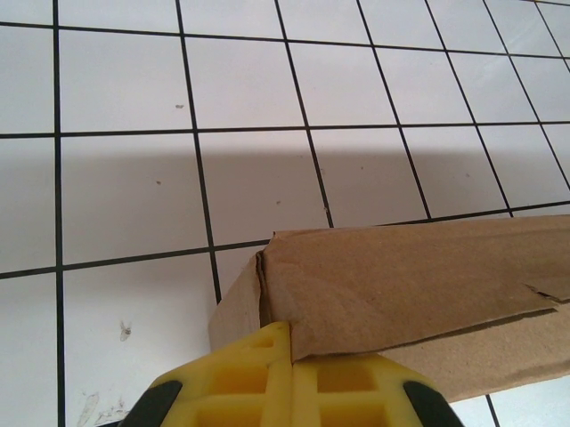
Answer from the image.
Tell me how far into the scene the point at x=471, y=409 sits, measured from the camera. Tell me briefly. The point at x=471, y=409 sits about 27.3 centimeters away.
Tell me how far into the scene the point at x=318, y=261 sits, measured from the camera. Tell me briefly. The point at x=318, y=261 sits about 10.2 centimeters away.
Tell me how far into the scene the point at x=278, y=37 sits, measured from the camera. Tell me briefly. The point at x=278, y=37 sits about 34.5 centimeters away.
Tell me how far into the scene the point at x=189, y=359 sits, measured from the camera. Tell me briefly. The point at x=189, y=359 sits about 23.2 centimeters away.
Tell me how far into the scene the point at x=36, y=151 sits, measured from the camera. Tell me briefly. The point at x=36, y=151 sits about 24.9 centimeters away.
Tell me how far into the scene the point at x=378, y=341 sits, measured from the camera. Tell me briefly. The point at x=378, y=341 sits about 7.5 centimeters away.
